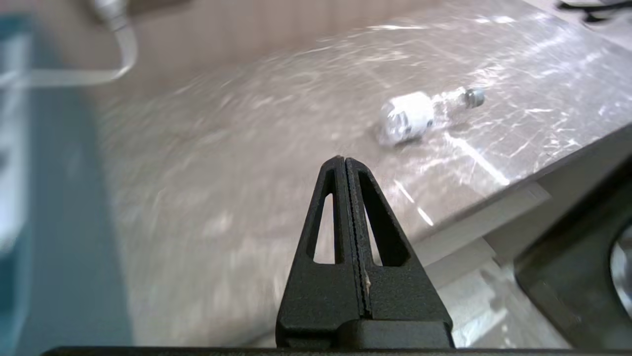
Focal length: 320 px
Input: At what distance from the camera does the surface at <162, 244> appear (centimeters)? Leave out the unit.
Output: 41.0
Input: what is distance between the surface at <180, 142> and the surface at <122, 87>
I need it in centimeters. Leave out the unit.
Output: 18.6
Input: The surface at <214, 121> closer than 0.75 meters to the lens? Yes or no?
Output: yes
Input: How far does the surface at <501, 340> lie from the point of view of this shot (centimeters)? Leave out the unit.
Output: 110.3
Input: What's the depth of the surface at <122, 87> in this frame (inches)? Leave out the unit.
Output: 23.1
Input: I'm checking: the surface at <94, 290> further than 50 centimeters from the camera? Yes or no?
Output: no
